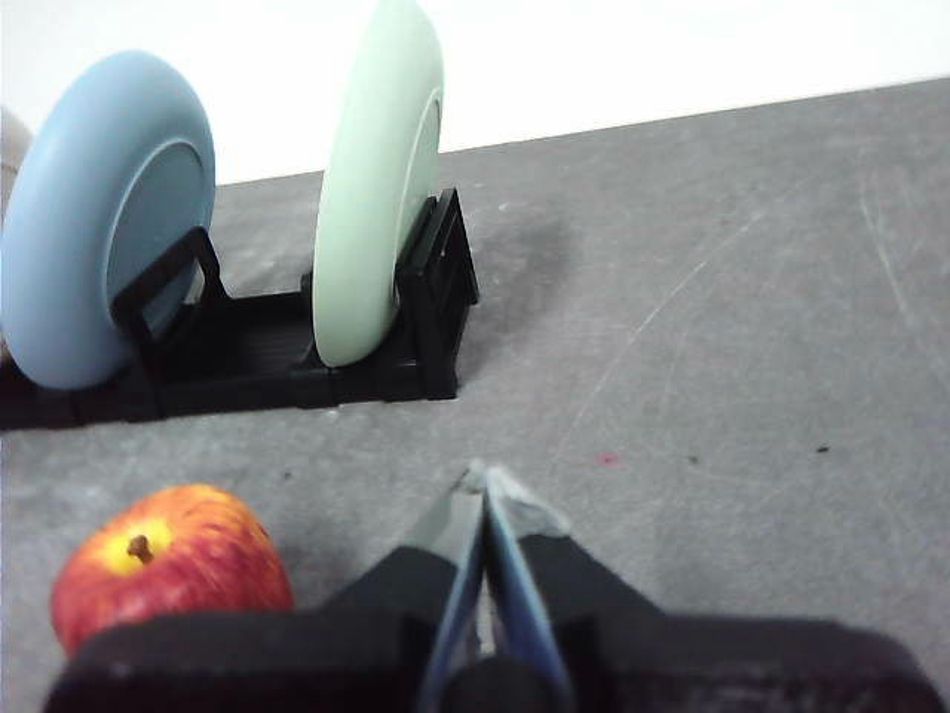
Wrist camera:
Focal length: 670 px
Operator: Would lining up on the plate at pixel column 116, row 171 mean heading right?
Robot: nope
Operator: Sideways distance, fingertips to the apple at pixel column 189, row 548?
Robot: left 9.5 cm
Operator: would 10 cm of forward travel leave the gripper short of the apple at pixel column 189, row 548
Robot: nope
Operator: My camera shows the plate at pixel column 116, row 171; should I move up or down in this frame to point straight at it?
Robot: up
